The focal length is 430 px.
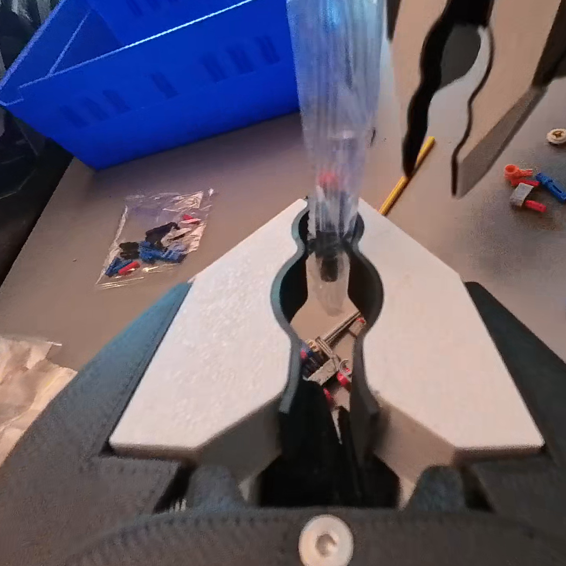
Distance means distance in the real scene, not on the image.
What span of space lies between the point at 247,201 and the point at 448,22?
0.196 m

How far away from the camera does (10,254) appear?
1.400ft

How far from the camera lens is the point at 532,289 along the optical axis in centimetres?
21.1

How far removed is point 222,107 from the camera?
36.5 cm

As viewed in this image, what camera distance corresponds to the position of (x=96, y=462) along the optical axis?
68mm

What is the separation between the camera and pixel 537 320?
0.204m

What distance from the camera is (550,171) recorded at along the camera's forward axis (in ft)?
0.780

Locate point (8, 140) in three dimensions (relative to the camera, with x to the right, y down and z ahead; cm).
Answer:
(-25.1, -13.7, 42.7)

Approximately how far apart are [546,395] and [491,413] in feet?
0.034

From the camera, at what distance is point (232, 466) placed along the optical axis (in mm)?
71

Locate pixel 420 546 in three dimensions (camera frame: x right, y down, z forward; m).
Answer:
(0.016, 0.029, 0.051)

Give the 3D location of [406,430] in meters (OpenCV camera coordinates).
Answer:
(0.020, 0.022, 0.067)

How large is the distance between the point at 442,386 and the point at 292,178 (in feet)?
0.904

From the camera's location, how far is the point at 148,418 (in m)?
0.072

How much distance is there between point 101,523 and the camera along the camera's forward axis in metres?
0.061
